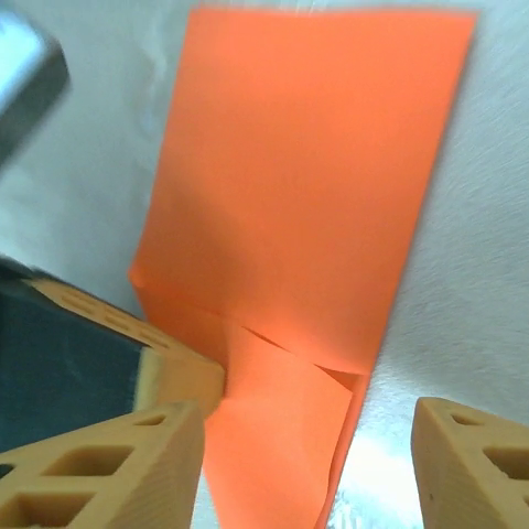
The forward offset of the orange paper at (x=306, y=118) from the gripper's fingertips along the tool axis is 2.8 in.
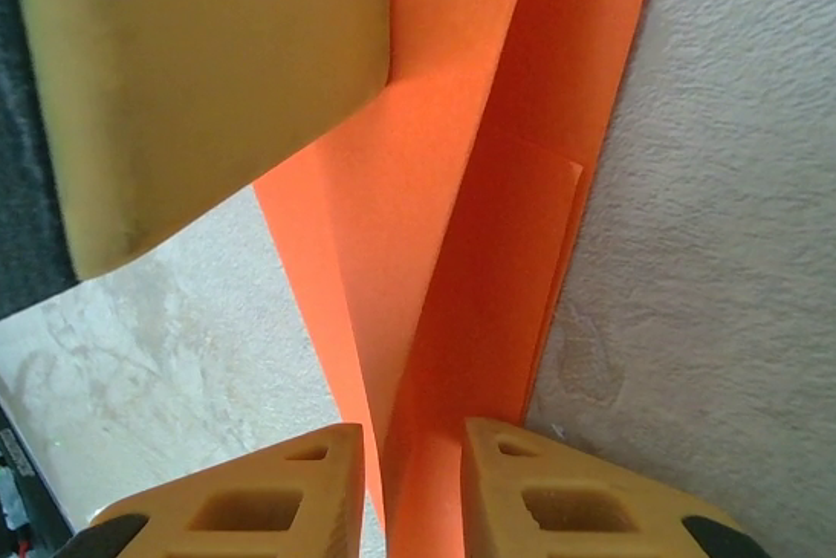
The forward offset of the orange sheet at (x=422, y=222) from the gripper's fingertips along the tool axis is 0.4 in.
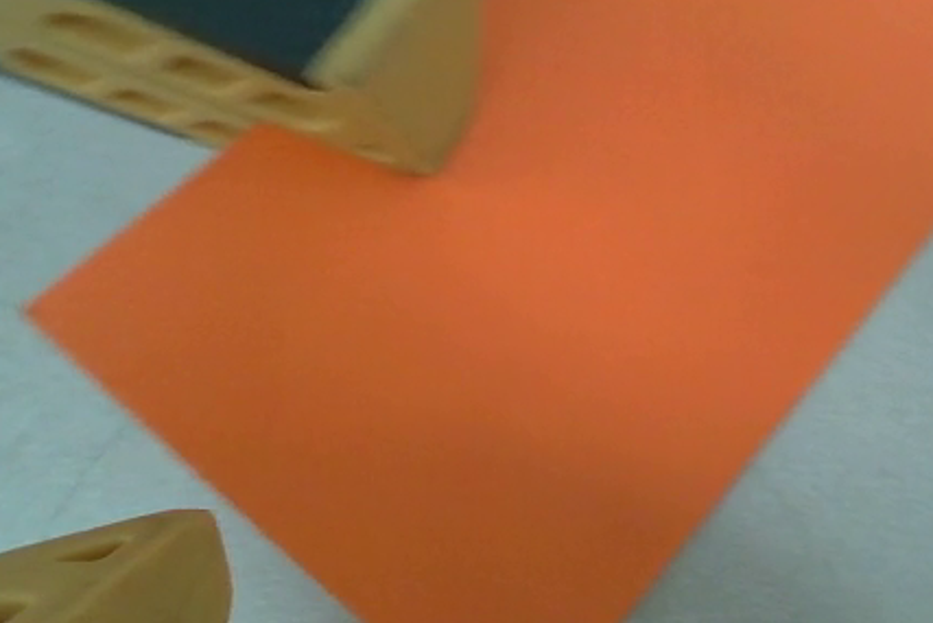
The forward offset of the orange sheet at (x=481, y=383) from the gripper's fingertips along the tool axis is 1.6 in.
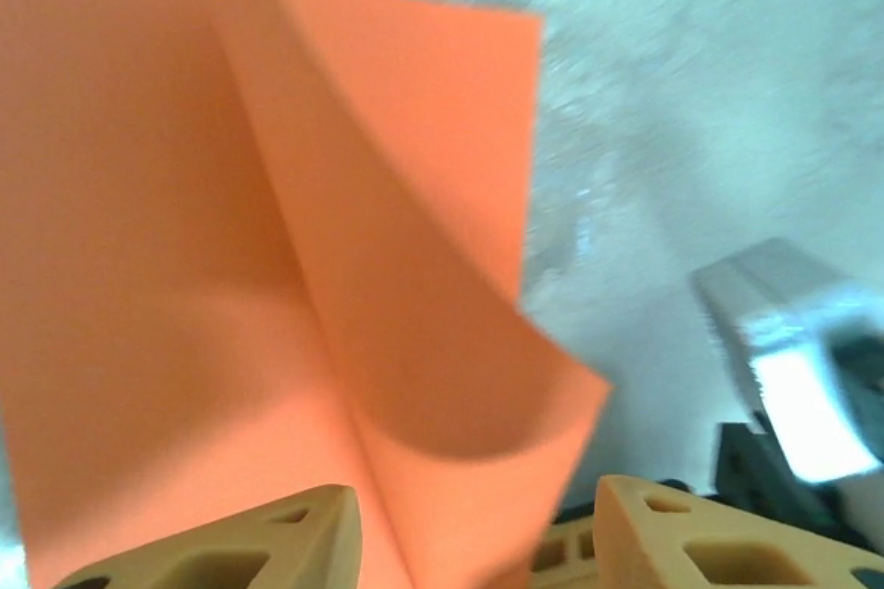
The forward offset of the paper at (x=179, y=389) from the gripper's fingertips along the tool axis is 0.5 in.
